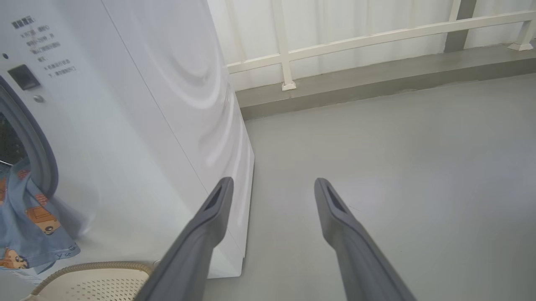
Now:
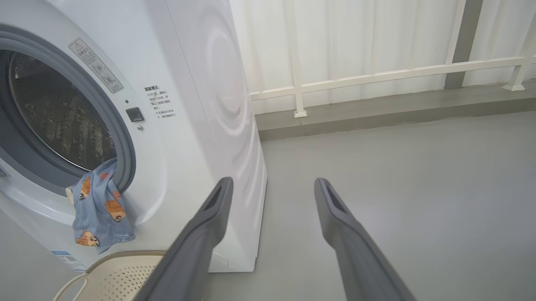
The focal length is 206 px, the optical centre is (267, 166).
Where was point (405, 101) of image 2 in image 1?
[404, 67]
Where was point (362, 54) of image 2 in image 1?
[355, 11]
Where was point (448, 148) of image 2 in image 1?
[456, 116]
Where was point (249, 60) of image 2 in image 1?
[225, 24]
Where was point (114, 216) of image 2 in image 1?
[42, 228]
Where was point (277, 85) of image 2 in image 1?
[260, 54]
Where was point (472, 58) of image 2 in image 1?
[477, 14]
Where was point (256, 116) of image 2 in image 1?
[238, 91]
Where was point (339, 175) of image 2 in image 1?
[336, 153]
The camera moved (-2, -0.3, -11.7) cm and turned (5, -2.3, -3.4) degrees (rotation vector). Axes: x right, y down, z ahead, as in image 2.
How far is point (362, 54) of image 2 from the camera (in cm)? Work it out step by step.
Same point in image 1: (355, 11)
Lens distortion: small
With the camera's turn undone = (355, 11) rotated by (-5, 2.3, 3.4) degrees = (368, 40)
Shift in y = 40 - 54 = -14 px
Pixels from centre = 40 - 166 = -126 px
Depth = (focal length * move down - pixels from centre * move ahead) / shift = (206 * (-0.3) - (-126) * (-11.7)) / (-14) = (-61.8 - 1474.2) / (-14) = -1536 / (-14) = 109.7 cm
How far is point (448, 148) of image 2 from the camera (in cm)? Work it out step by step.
Same point in image 1: (456, 116)
Lens distortion: too large to triangulate
Depth ≈ 85.6 cm
